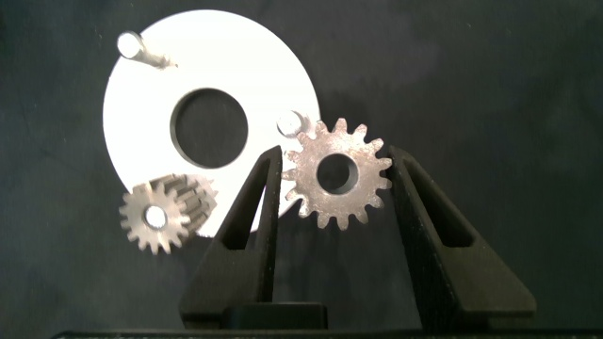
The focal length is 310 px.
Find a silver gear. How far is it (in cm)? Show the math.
Position in the image: (346, 203)
Edge pixels: (335, 216), (339, 118)
Span in the image = √((339 − 335)² + (216 − 118)²) = 98 px
True span ≈ 3.5 cm
Distance from the camera = focal length × true span / span in the image = 310 × 3.5 / 98 = 11.1 cm
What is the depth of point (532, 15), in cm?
17.0
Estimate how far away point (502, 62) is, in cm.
17.5
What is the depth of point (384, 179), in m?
0.11
